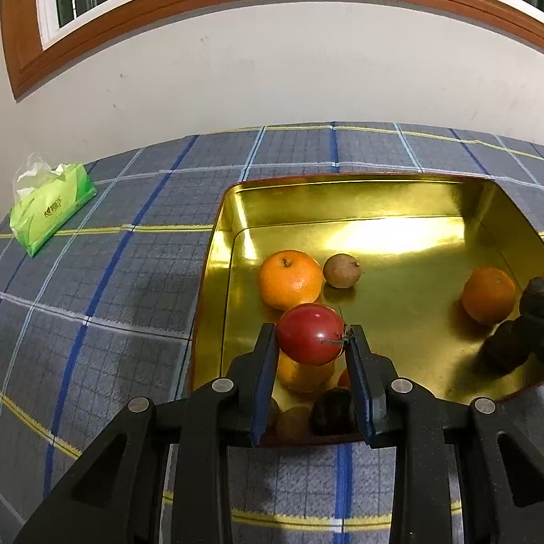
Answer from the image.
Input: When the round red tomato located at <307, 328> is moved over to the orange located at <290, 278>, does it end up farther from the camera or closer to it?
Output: Farther.
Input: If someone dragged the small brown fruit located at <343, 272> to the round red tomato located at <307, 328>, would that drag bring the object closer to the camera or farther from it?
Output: Closer.
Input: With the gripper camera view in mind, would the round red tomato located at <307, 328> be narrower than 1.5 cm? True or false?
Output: False.
